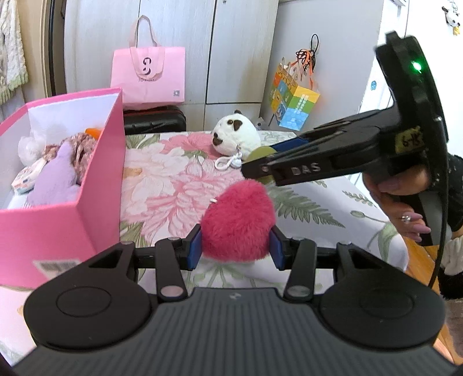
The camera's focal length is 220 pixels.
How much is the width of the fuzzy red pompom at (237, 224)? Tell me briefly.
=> Roughly 4.9 centimeters.
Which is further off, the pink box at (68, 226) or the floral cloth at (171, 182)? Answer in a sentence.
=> That would be the floral cloth.
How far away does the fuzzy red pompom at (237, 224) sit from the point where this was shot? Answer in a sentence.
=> The depth is 12.9 centimeters.
